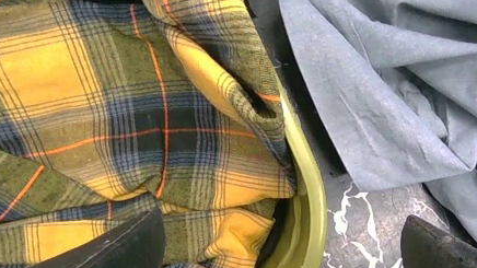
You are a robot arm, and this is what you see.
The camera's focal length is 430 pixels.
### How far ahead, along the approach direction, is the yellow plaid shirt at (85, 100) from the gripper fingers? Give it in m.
Around 0.13 metres

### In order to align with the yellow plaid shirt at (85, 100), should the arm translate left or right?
Left

